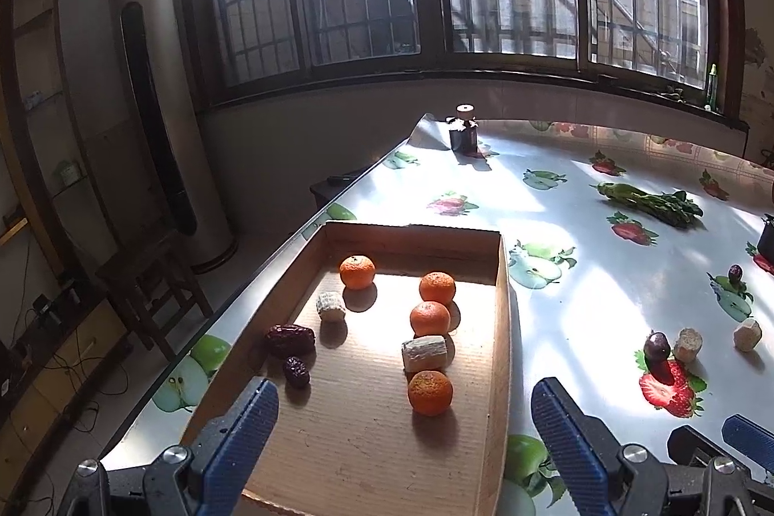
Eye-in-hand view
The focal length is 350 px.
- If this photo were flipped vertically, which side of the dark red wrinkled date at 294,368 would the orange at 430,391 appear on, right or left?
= right
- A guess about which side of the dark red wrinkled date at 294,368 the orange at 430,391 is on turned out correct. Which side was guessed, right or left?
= right
